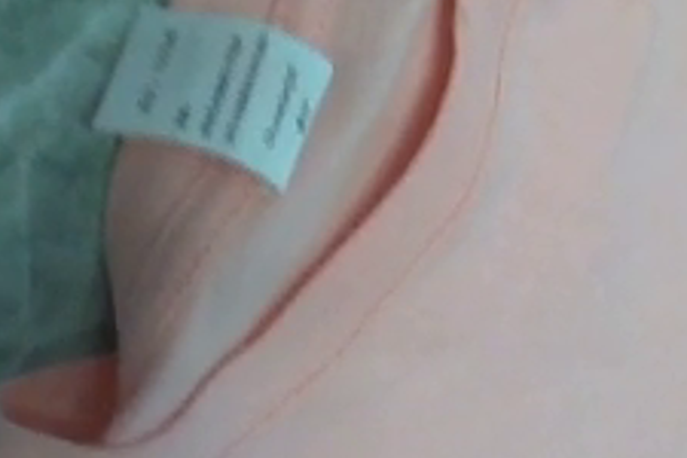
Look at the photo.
After mirroring the image left-to-right, is the collar on the right or left side? Right.
If an object sitting exactly at the photo's centre swapped places with the collar, which way would that object move, left or right? Left.
